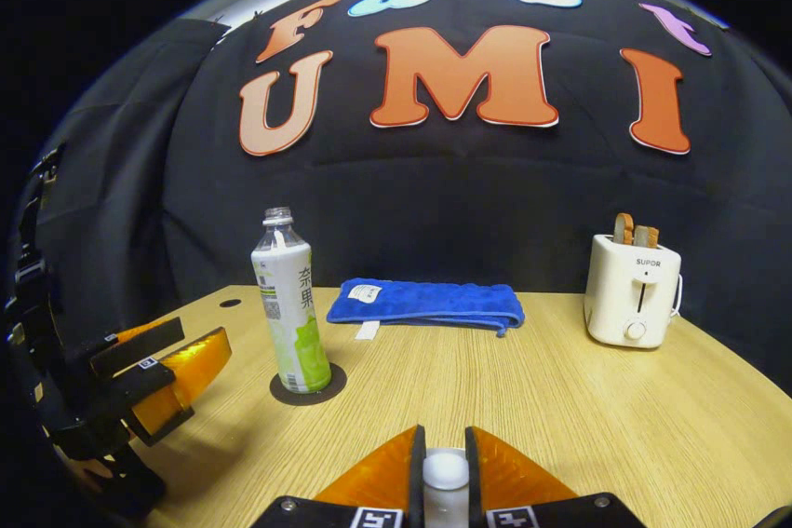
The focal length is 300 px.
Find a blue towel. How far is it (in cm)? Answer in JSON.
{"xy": [427, 304], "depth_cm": 54.8}
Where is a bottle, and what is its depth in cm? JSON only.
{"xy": [283, 250], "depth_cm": 26.2}
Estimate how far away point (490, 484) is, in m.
0.092
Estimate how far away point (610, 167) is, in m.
0.503
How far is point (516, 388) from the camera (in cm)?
32.8
